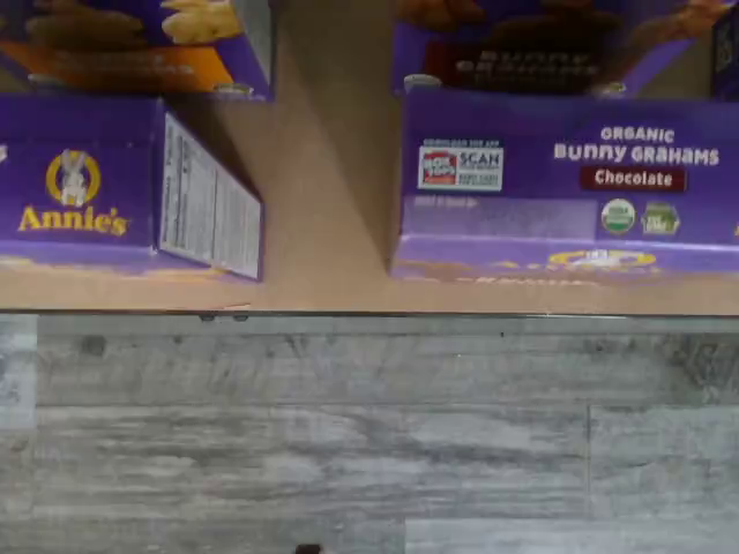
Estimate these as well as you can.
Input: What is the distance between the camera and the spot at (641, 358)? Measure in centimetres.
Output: 47 centimetres
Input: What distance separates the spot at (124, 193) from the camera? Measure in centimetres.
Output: 21 centimetres
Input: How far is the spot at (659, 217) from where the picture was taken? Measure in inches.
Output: 8 inches
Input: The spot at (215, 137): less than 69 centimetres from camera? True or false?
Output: True
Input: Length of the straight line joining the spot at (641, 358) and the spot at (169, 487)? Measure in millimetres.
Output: 328 millimetres
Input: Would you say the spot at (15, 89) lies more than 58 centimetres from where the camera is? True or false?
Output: False
